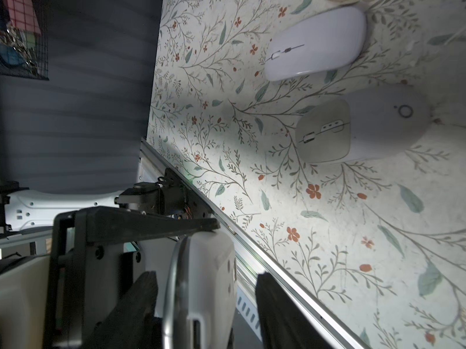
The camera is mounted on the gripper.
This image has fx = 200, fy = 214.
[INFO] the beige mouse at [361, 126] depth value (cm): 17.4
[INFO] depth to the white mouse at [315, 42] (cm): 21.2
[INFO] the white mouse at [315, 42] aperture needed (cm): 6.0
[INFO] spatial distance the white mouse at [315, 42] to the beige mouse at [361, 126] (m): 0.102
